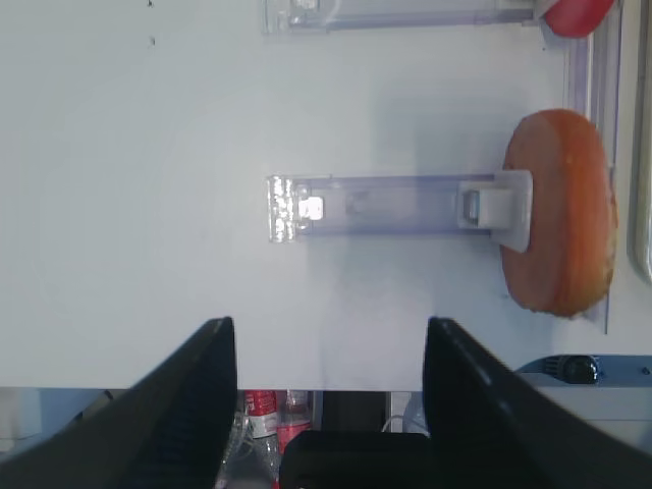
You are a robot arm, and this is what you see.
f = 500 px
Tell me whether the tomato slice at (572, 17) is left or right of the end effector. right
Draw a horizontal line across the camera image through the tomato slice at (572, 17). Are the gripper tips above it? no
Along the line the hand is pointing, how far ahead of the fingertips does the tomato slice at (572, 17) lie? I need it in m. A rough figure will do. 0.14
